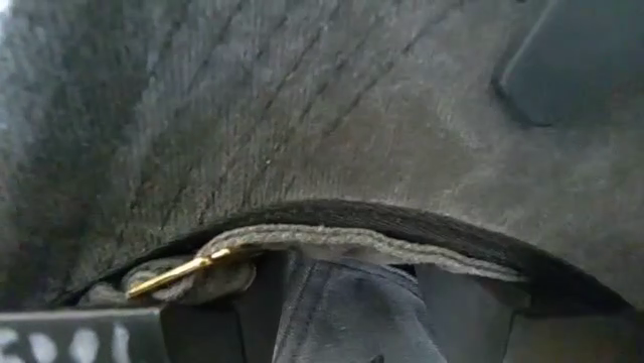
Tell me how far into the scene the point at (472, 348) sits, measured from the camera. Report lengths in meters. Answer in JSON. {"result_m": 0.072}
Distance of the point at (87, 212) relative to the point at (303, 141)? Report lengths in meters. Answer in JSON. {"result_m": 0.055}
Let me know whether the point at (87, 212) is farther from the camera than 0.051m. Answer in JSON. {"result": true}
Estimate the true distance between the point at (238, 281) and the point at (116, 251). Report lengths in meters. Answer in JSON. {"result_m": 0.035}
